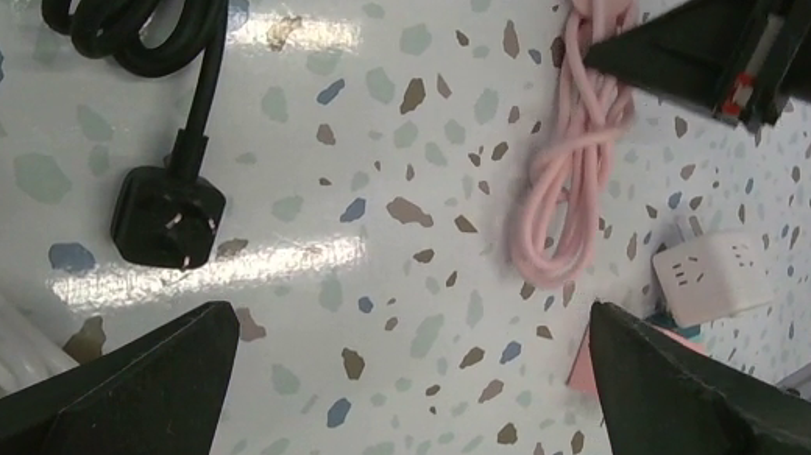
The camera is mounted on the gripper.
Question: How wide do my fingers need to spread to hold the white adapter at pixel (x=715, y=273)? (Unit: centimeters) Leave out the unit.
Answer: 8

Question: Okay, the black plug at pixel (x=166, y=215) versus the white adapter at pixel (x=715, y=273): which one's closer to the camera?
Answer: black plug

